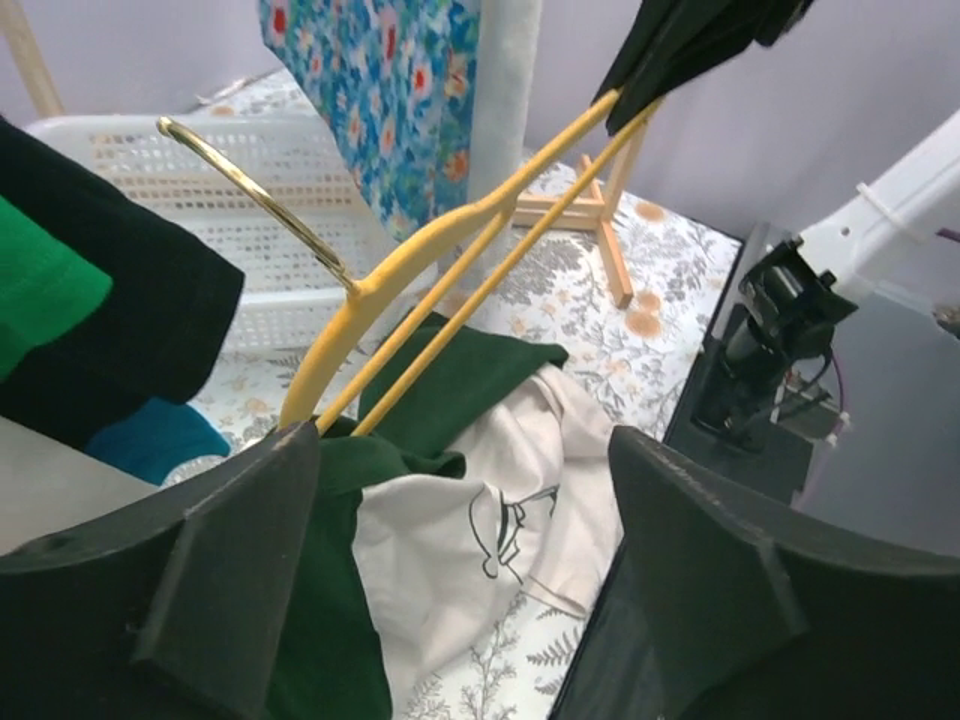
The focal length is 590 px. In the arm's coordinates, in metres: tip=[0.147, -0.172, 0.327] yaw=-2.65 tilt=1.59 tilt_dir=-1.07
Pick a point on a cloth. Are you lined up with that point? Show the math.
Cloth: at (450, 525)
Going straight down, the gripper lands at: (396, 692)
Gap right in the picture ~ 0.022 m
Gap up in the picture ~ 0.079 m
Picture right, in the arm's axes = (cos(yaw), sin(yaw)) = (cos(-2.65), sin(-2.65)) = (-0.882, -0.472)
Picture up, in the arm's axes = (-sin(yaw), cos(yaw)) = (0.472, -0.882)
Move = gap right * picture right + gap up * picture up = 0.022 * (-0.882, -0.472) + 0.079 * (0.472, -0.882) = (0.018, -0.080) m
Goal = tip + move = (0.147, -0.172) + (0.018, -0.080) = (0.165, -0.252) m
Length of the move = sqrt(0.018**2 + (-0.080)**2) = 0.082 m
Lined up (within 0.02 m)? 0.082 >= 0.02, so no
